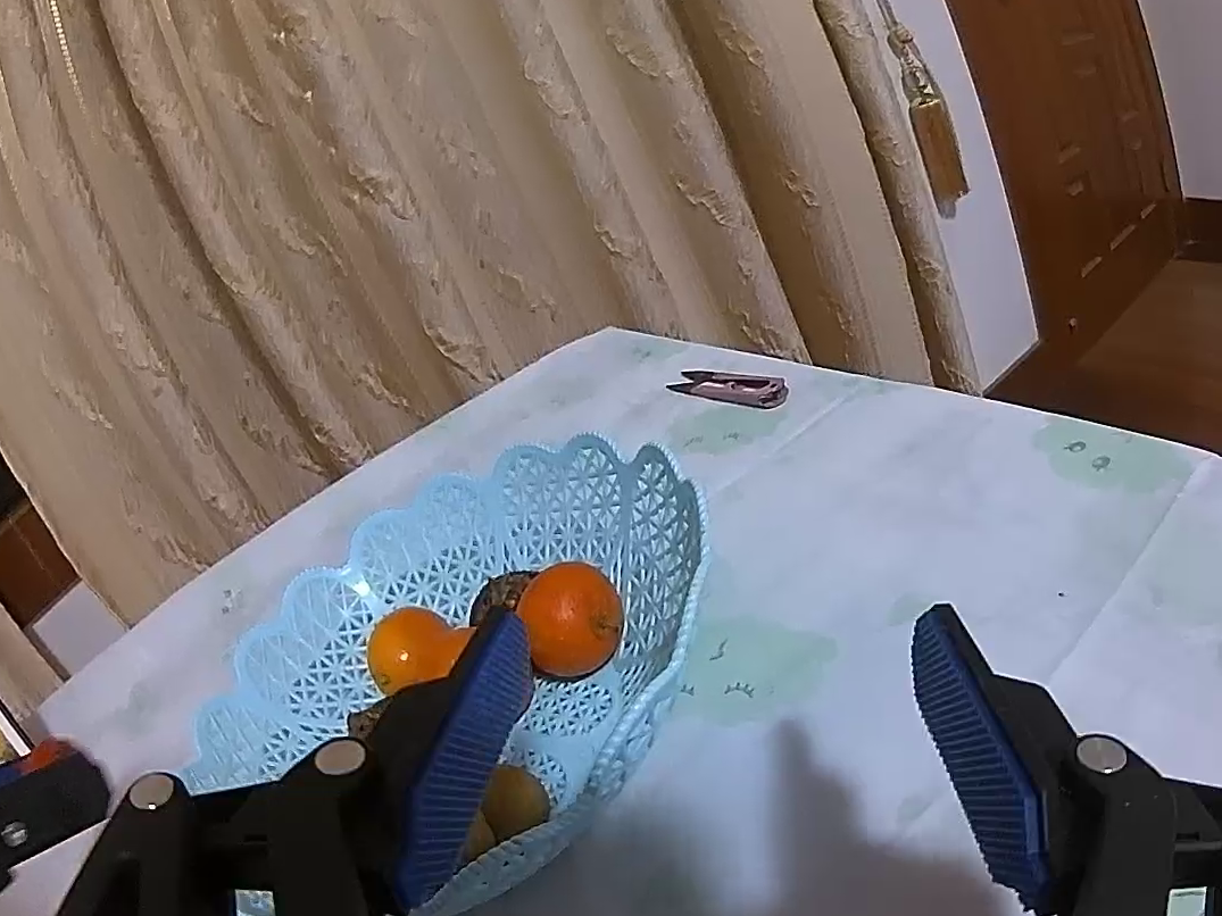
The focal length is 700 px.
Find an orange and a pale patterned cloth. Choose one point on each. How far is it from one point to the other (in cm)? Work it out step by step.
Orange: at (566, 610), depth ≈ 22.1 cm
Pale patterned cloth: at (326, 57), depth ≈ 52.3 cm
Offset in the image plane ≈ 53.5 cm
Depth offset = 52.3 - 22.1 = 30.2 cm
Distance = √(offset in the image plane² + depth offset²) = √(53.5² + 30.2²) = 61.4 cm
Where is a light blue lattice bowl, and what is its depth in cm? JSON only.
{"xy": [630, 518], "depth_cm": 25.7}
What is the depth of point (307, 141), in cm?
59.3
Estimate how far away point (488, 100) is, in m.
0.714
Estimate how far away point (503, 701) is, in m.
0.101
